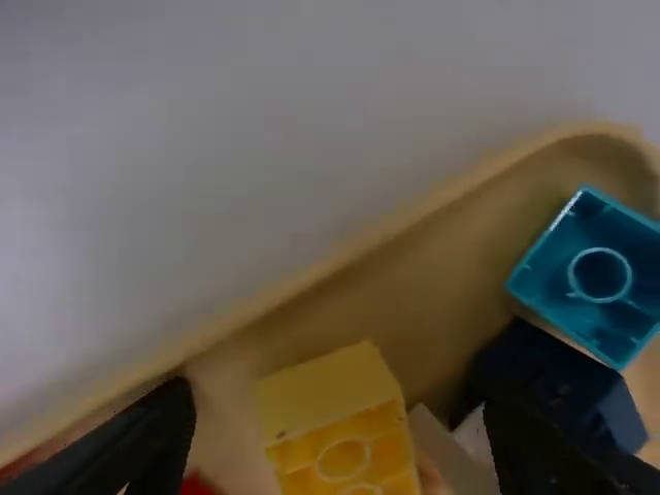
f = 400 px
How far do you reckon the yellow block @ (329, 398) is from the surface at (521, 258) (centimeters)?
6.6 centimeters
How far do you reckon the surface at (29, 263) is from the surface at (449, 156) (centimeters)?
9.4 centimeters
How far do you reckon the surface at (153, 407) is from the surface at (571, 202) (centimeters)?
10.2 centimeters
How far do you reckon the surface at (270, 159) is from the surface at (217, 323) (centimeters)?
3.9 centimeters
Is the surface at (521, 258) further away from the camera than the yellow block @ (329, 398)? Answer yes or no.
yes
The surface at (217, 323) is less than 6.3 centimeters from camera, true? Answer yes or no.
no
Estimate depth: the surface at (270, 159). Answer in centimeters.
8.6 centimeters
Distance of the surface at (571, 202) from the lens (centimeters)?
9.6 centimeters
